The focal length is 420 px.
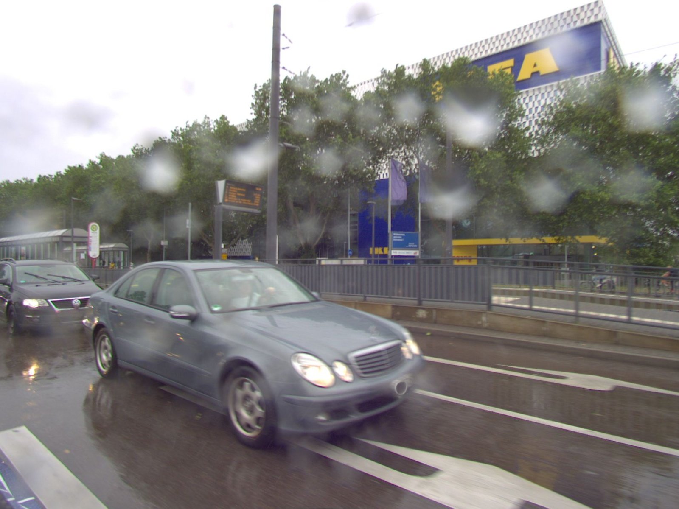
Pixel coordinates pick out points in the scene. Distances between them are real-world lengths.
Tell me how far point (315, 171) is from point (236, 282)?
30836 millimetres

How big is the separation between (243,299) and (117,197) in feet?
179

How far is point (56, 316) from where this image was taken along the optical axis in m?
7.93

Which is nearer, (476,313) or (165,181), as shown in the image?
(476,313)

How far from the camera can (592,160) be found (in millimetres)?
31916

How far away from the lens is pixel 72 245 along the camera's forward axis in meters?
26.9

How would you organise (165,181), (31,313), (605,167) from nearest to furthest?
(31,313) → (605,167) → (165,181)

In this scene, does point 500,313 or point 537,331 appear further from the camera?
point 500,313

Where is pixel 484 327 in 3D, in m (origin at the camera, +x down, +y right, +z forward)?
(1.27, 2.62, 7.72)

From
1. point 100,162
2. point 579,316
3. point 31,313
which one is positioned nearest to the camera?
point 579,316

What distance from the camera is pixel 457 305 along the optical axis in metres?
8.68

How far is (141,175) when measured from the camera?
47.7 meters

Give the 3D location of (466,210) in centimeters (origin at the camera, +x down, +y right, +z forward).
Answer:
(-379, 1112, 3762)

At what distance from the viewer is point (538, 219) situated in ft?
113

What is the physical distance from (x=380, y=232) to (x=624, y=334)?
207ft

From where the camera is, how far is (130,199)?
2010 inches

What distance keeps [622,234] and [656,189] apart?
397 cm

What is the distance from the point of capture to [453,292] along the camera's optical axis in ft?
27.2

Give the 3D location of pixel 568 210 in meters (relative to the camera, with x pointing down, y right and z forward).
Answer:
(-3.37, 17.86, 33.62)

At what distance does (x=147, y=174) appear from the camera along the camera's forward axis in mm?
48238

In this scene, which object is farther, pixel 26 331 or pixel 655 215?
pixel 655 215

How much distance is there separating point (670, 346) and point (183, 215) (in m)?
56.9

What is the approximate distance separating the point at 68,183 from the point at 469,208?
6613 cm
